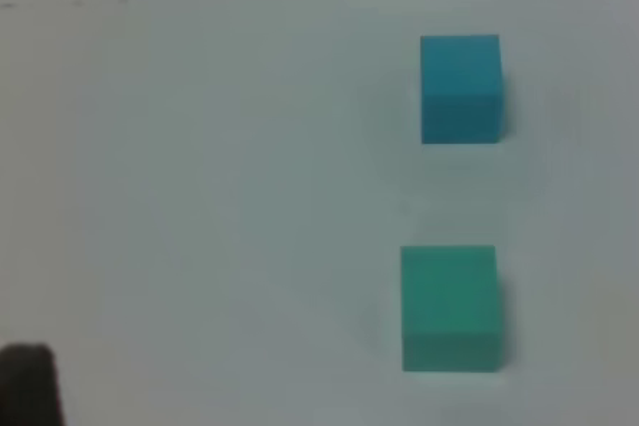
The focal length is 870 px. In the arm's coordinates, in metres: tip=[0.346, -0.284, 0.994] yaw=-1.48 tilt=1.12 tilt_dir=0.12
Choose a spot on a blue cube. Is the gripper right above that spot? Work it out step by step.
Blue cube: pixel (461, 89)
Spot straight below the gripper: below the picture
Offset right in the picture ≈ 0.053 m
Offset up in the picture ≈ 0.214 m
Picture right, in the arm's axes = (cos(yaw), sin(yaw)) = (cos(-1.48), sin(-1.48)) = (0.091, -0.996)
Picture up, in the arm's axes = (-sin(yaw), cos(yaw)) = (0.996, 0.091)
Move = offset right · picture right + offset up · picture up = 0.053 · (0.091, -0.996) + 0.214 · (0.996, 0.091) = (0.218, -0.033) m
Target = tip + move = (0.346, -0.284) + (0.218, -0.033) = (0.564, -0.317) m
Distance to move = √(0.218² + (-0.033)²) = 0.220 m
Lined up (within 0.02 m)? 0.220 ≥ 0.02, so no
